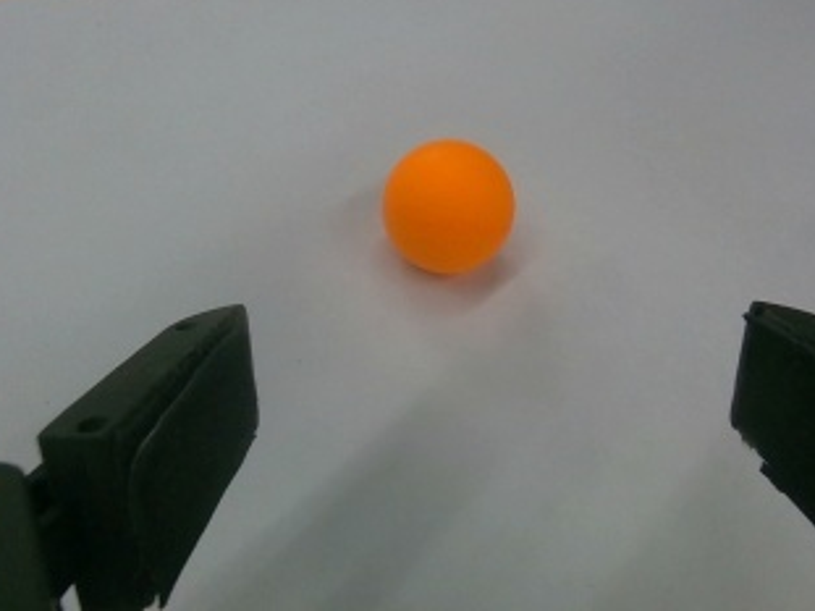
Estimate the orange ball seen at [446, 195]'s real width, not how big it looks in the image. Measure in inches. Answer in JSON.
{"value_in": 1.5}
